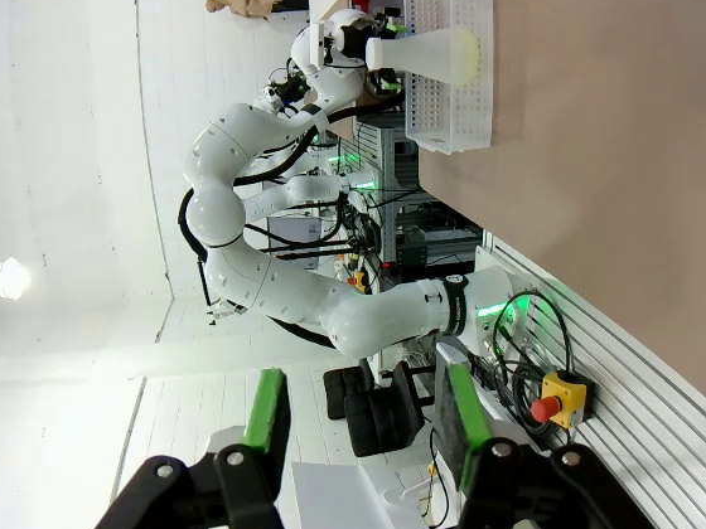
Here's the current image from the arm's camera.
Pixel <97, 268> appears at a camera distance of 4146 mm.
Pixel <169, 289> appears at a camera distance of 4437 mm.
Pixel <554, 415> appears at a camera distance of 662 mm.
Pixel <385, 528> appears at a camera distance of 1119 mm.
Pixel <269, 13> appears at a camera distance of 3514 mm.
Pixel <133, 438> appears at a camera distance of 2854 mm.
